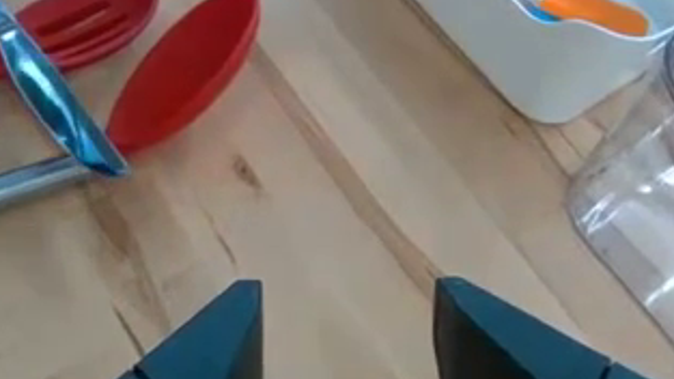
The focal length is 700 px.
deeper of the spot at pixel (x=653, y=330) and the spot at pixel (x=507, y=356) - The spot at pixel (x=653, y=330).
the spot at pixel (x=20, y=41) camera depth - 32.0 cm.
the spot at pixel (x=466, y=179) camera depth - 35.7 cm.
the spot at pixel (x=179, y=104) depth (from camera) - 30.2 cm.
range to the spot at pixel (x=110, y=201) - 31.5 cm.
